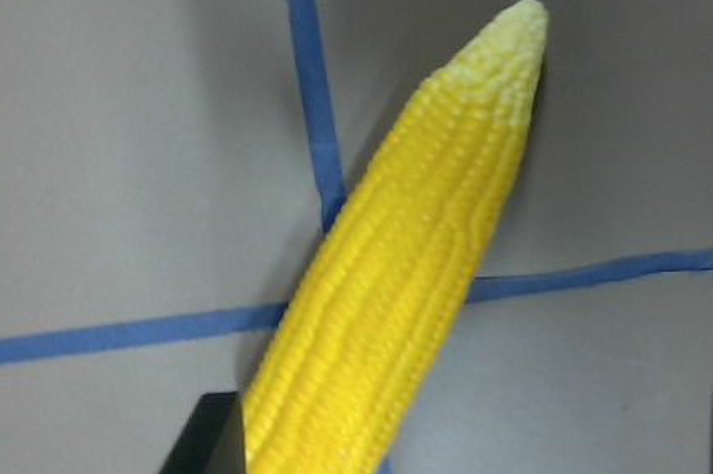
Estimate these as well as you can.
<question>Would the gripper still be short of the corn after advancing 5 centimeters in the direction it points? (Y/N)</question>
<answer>Y</answer>
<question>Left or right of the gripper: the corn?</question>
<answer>left</answer>
